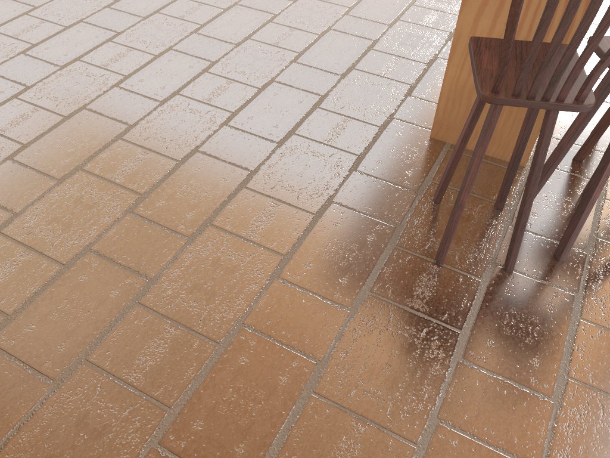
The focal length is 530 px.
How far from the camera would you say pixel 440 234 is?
2.49 metres

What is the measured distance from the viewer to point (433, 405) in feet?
6.26

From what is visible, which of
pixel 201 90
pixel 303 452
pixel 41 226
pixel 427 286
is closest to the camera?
pixel 303 452

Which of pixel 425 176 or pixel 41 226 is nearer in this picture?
pixel 41 226

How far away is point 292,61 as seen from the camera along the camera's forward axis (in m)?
3.56

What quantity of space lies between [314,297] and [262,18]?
102 inches

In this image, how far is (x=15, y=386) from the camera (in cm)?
193

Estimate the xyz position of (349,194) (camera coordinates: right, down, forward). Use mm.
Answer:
(224, -176, 2669)

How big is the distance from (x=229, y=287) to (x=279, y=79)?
1673 millimetres

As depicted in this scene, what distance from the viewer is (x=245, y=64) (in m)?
3.52

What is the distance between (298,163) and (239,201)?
417 mm

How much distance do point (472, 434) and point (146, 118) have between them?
2.37m

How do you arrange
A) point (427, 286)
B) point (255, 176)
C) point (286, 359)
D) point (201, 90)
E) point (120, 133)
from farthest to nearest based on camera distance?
point (201, 90), point (120, 133), point (255, 176), point (427, 286), point (286, 359)

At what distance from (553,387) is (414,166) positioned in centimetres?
130

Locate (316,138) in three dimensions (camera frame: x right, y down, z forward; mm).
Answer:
(62, -509, 2977)

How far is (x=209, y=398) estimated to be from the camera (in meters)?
1.91

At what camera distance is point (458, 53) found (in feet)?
8.57

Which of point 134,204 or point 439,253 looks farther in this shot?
point 134,204

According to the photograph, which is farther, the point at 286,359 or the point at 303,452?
the point at 286,359

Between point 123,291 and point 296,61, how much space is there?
2047mm

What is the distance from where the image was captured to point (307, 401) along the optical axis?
1913 mm

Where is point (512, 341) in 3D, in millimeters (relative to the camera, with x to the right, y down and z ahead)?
(822, 446, 2098)

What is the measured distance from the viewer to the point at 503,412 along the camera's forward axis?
190 centimetres
